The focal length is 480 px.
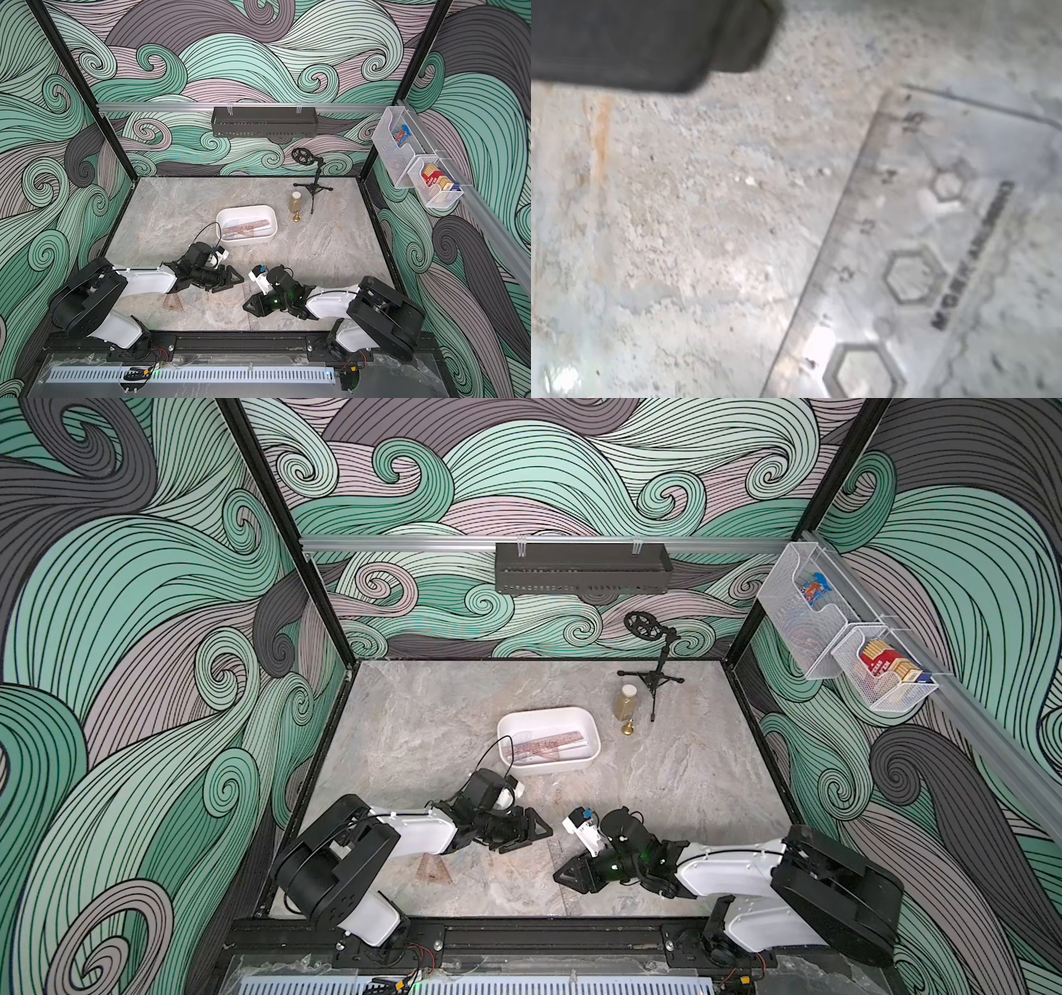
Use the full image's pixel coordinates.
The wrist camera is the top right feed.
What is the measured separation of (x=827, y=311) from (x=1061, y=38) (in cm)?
5.6

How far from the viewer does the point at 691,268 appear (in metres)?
0.115

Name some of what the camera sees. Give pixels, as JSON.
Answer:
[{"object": "clear ruler", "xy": [900, 277]}]

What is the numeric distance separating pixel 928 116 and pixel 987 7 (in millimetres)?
18

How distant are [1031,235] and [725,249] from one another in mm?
58

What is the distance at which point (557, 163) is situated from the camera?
145 millimetres

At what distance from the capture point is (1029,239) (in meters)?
0.084

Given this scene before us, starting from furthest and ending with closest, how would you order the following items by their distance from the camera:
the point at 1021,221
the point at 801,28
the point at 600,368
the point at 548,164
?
the point at 548,164
the point at 600,368
the point at 801,28
the point at 1021,221

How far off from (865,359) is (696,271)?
0.143 ft

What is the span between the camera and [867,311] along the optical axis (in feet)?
0.309

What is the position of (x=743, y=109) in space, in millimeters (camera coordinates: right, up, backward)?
(-13, 19, -112)

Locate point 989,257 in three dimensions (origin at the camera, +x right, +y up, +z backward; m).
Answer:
(0.030, -0.009, -0.087)

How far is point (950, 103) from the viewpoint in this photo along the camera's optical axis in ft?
0.301

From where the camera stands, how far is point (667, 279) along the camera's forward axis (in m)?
0.118

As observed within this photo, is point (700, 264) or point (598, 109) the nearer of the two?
point (700, 264)

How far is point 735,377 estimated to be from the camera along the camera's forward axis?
10.6 cm

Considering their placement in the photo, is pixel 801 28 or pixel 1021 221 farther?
pixel 801 28

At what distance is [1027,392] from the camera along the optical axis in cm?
8.2
